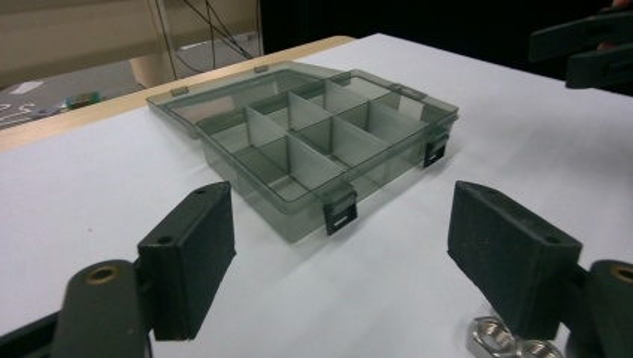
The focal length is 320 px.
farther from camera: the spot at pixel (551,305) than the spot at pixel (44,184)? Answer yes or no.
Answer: No
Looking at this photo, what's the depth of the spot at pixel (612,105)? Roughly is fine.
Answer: 15 inches
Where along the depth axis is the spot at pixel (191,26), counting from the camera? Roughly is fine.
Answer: 62 inches
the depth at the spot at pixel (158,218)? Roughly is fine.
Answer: 9 inches
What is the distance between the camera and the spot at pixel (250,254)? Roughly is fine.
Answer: 8 inches
